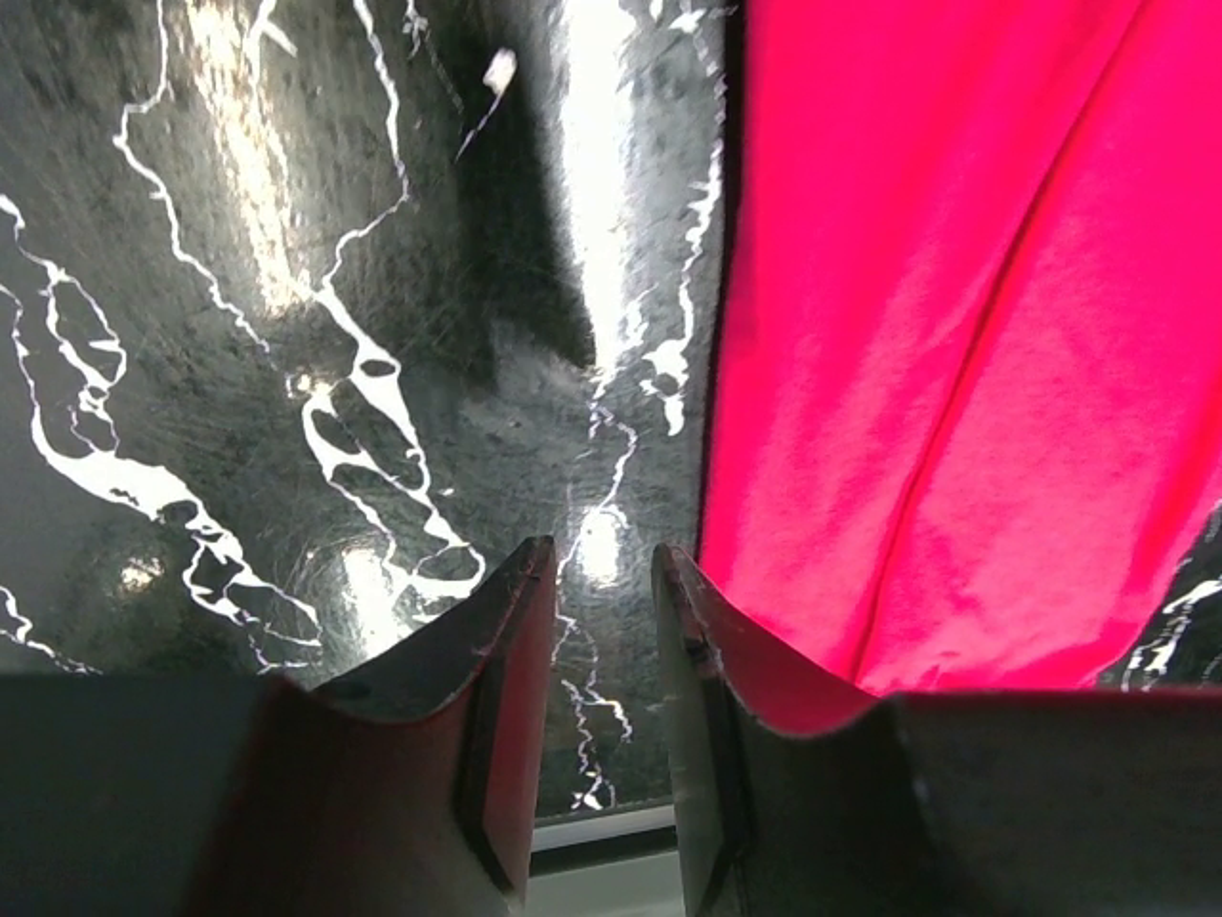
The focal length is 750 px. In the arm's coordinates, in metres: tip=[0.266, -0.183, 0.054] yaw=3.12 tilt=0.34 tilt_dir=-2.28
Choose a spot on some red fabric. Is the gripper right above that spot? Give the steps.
Red fabric: pixel (965, 478)
Going straight down, the gripper lands at: (567, 442)
Offset right in the image ≈ 0.109 m
Offset up in the image ≈ -0.018 m
Image right, in the arm's axes = (cos(yaw), sin(yaw)) = (cos(3.12), sin(3.12)) = (-1.000, 0.022)
Image up, in the arm's axes = (-sin(yaw), cos(yaw)) = (-0.022, -1.000)
Move = offset right * image right + offset up * image up = 0.109 * (-1.000, 0.022) + (-0.018) * (-0.022, -1.000) = (-0.109, 0.020) m
Goal = tip + move = (0.266, -0.183) + (-0.109, 0.020) = (0.157, -0.163) m
Distance to move = sqrt((-0.109)^2 + 0.020^2) = 0.111 m
Lined up (within 0.02 m)? 0.111 >= 0.02, so no
